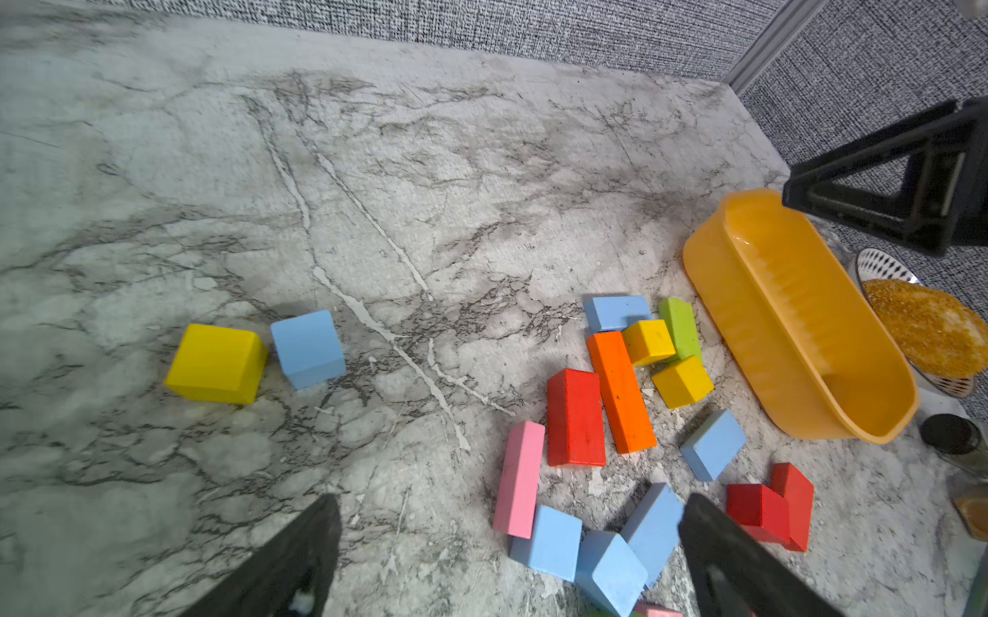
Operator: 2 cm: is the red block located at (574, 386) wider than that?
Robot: yes
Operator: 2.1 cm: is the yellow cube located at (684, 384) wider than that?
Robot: yes
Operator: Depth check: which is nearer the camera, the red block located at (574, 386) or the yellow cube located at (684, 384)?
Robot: the red block
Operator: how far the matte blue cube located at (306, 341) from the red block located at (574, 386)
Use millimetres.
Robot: roughly 164 mm
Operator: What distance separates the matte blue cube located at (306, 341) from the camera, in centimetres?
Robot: roughly 18.5 cm
